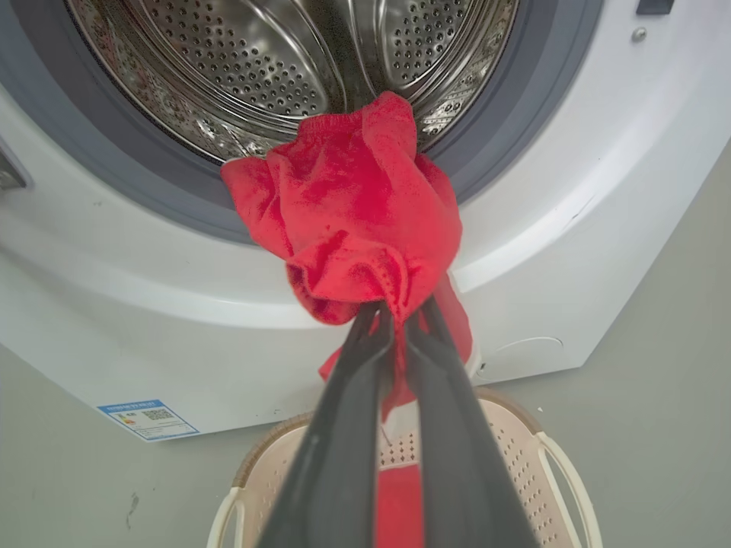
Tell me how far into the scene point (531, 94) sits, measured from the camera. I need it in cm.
23.4

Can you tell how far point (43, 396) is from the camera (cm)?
59.2

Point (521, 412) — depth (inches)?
14.5

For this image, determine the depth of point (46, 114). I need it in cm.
22.5

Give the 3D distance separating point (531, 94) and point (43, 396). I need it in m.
0.747

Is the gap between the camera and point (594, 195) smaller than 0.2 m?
no

